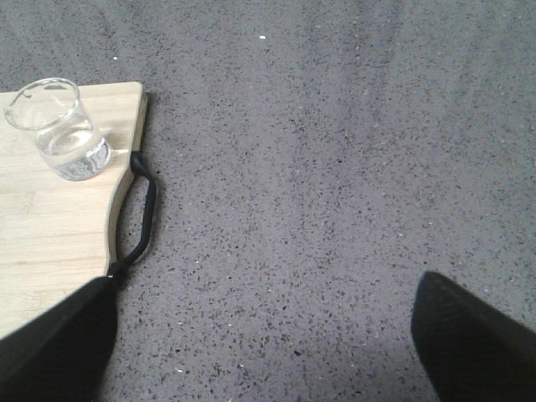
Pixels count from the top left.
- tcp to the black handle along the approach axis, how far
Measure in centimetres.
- 13.9 centimetres
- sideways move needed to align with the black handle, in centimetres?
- left 9.9 centimetres
